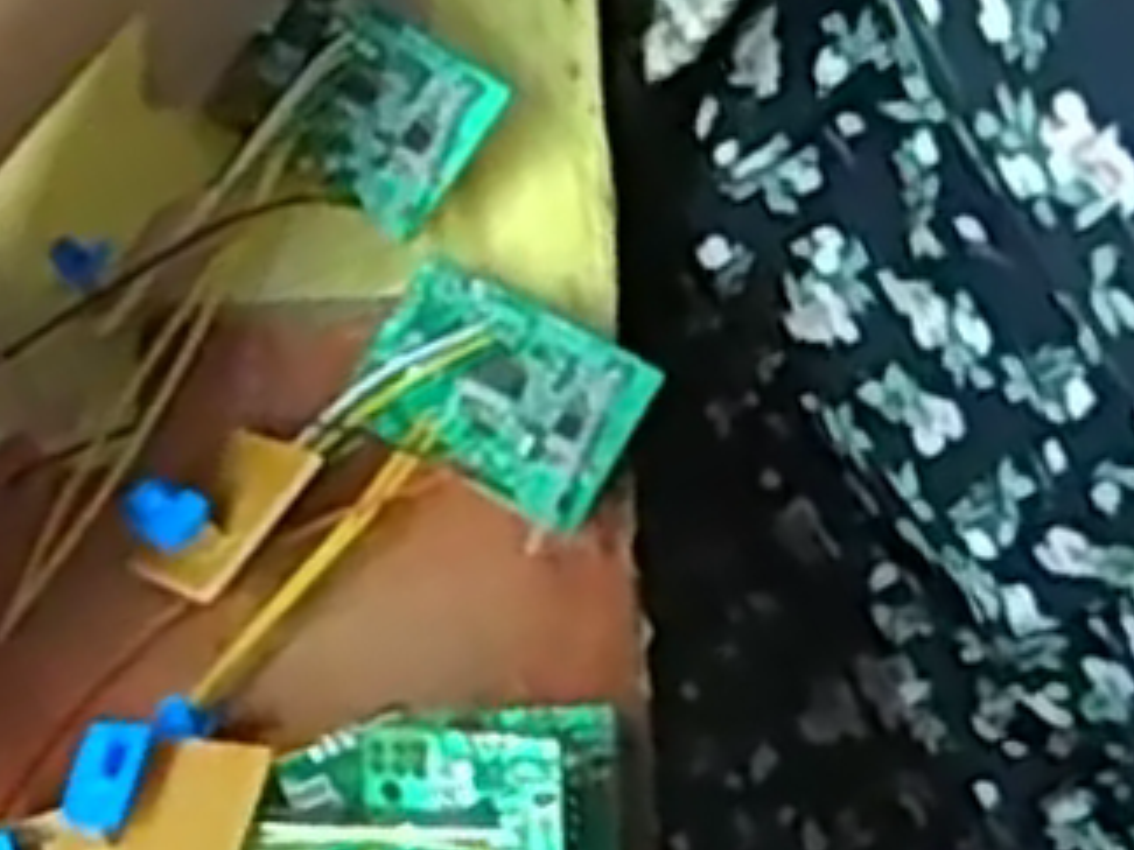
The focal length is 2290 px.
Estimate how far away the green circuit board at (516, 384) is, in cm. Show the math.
Endpoints: (378, 327), (621, 464)
Physical size ~ 4.4 cm
Apparent size = sqrt((621 - 378)**2 + (464 - 327)**2) = 279 px
Distance from the camera = focal length * physical size / apparent size = 2290 * 4.4 / 279 = 36.1 cm
